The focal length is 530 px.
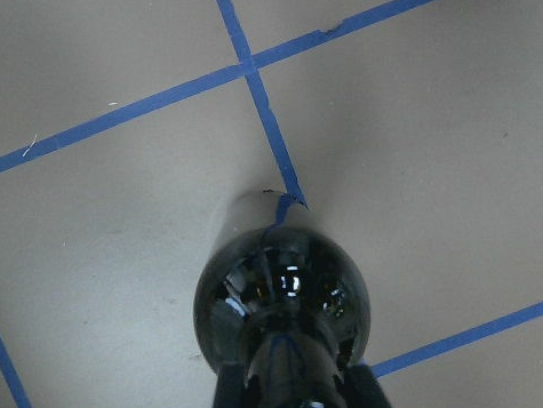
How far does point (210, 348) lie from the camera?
8.31 inches

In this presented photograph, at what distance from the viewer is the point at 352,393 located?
144 mm

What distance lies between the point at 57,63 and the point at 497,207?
322 mm

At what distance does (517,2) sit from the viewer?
1.185 feet

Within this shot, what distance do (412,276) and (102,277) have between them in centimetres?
22.2

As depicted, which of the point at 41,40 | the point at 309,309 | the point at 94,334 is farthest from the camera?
the point at 94,334

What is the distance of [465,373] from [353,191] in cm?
16.0

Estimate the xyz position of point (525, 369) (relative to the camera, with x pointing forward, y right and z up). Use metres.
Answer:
(0.396, 0.188, -0.123)

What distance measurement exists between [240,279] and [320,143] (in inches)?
7.17

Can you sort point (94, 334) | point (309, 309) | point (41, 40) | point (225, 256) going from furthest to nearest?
point (94, 334), point (41, 40), point (225, 256), point (309, 309)

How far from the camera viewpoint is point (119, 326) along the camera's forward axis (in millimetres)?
380

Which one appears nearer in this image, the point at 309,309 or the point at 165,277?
the point at 309,309

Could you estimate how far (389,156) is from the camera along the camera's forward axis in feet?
1.22

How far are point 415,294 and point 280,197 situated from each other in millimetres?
125

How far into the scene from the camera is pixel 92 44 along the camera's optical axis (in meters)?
0.35

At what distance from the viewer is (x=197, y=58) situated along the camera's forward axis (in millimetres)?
358

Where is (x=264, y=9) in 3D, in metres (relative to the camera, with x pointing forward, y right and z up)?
(0.355, -0.005, 0.131)

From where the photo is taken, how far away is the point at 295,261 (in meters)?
0.21

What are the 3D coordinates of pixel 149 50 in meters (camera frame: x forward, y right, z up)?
(0.356, -0.083, 0.104)

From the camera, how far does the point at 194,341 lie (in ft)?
1.26

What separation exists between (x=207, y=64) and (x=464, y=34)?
177 mm
